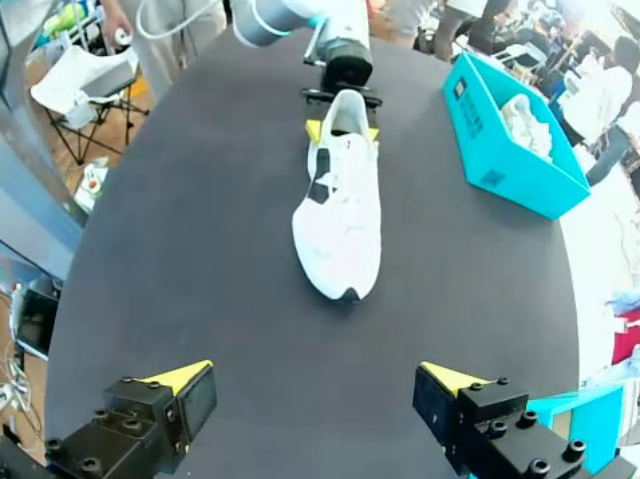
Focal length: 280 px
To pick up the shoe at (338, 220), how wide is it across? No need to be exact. 9 centimeters
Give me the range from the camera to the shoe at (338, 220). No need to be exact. 32 centimeters
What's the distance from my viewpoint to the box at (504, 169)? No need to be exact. 42 centimeters
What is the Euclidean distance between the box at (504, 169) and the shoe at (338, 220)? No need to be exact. 36 centimeters
